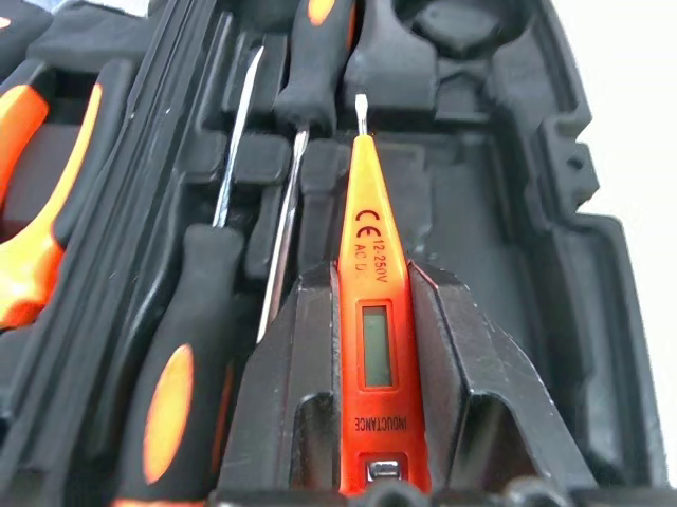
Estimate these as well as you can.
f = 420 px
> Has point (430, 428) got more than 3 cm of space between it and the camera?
Yes.
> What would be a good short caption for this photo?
Gripper holding an orange voltage tester
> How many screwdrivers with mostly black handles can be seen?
There are two screwdrivers with mostly black handles.
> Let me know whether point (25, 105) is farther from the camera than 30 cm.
No.
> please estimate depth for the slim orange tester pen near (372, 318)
Roughly 8.5 cm.
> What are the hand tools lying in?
A black molded plastic tool case
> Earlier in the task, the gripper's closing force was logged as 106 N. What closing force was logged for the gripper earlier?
106 N
